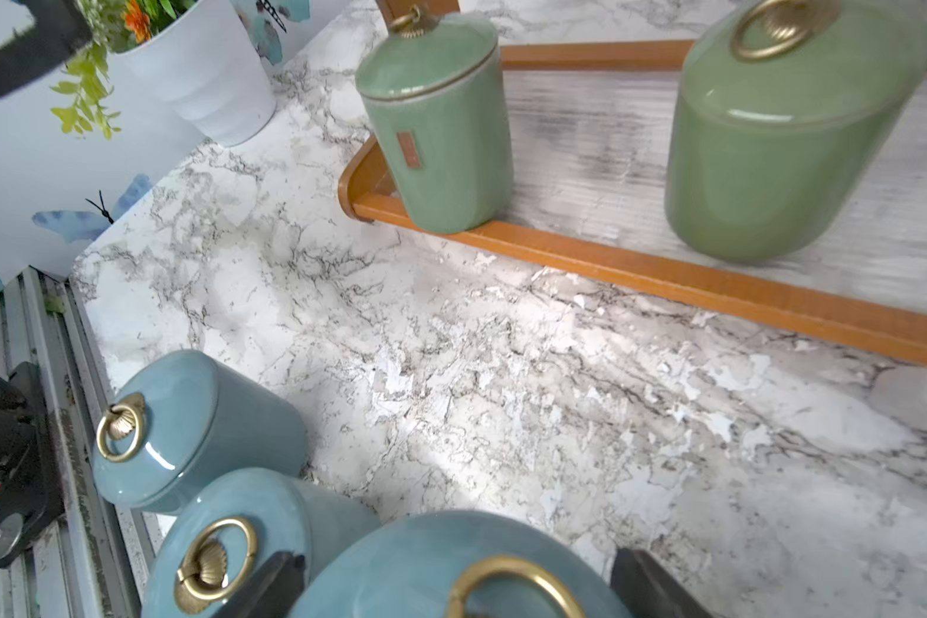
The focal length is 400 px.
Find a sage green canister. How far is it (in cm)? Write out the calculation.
Location: (801, 75)
Edge pixels: (689, 52), (866, 166)
Span in the image = √((866 − 689)² + (166 − 52)²) = 211 px
Real span ≈ 7.7 cm
Depth = focal length × real span ÷ span in the image = 400 × 7.7 ÷ 211 = 14.6 cm
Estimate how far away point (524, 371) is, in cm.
22.7
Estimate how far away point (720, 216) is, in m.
0.18
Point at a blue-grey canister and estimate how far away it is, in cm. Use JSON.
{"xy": [262, 512], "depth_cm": 14.6}
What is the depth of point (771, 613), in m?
0.15
